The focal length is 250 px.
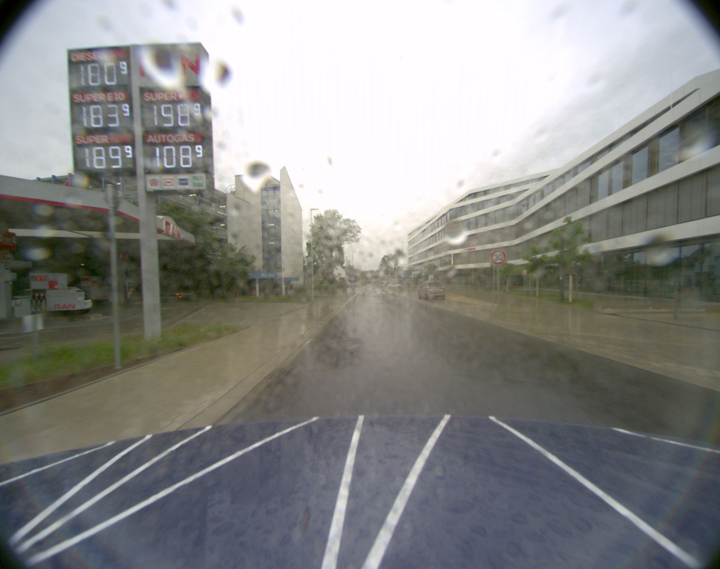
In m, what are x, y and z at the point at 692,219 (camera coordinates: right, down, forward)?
(22.51, -4.37, 17.10)

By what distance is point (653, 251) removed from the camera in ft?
67.8

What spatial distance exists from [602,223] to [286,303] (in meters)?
32.7

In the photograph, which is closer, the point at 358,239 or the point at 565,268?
the point at 565,268

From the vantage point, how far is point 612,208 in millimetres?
24654

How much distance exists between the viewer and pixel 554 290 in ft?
126

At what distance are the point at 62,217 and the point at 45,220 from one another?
1.42 m

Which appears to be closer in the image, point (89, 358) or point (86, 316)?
point (89, 358)

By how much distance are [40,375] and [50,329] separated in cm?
952

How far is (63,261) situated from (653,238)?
53.2 m

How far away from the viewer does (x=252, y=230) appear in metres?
42.1

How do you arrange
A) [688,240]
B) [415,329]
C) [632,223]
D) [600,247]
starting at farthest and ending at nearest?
[600,247] → [632,223] → [688,240] → [415,329]

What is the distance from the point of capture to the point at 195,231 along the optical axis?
964 inches

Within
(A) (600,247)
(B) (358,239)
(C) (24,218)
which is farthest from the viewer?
(B) (358,239)

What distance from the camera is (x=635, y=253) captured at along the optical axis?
2244 cm

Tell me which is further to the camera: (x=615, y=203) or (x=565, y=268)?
(x=615, y=203)

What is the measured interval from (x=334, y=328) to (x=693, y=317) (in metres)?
16.0

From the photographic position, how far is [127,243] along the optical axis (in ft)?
60.4

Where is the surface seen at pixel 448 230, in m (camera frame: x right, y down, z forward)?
(26.07, -15.82, 75.46)

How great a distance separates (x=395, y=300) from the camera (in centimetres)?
6150

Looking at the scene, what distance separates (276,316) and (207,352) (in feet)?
22.9

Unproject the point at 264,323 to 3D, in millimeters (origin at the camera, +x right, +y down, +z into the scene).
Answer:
(-4144, 1703, 10993)

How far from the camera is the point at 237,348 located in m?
6.57
